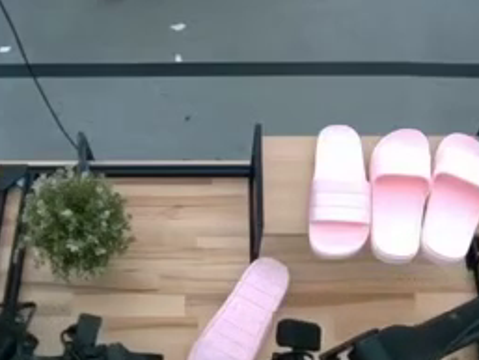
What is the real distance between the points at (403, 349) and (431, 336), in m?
0.034
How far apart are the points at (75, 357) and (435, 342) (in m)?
0.506
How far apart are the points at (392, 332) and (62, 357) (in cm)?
47.8
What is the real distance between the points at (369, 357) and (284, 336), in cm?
17.2
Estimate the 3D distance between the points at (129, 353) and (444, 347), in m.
0.453
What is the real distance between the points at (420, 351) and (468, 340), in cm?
5.2
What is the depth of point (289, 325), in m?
0.799
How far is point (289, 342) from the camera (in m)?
0.792
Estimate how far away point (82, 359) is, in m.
0.863
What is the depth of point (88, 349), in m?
0.864
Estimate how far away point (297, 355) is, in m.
0.802
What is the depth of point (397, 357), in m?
0.639
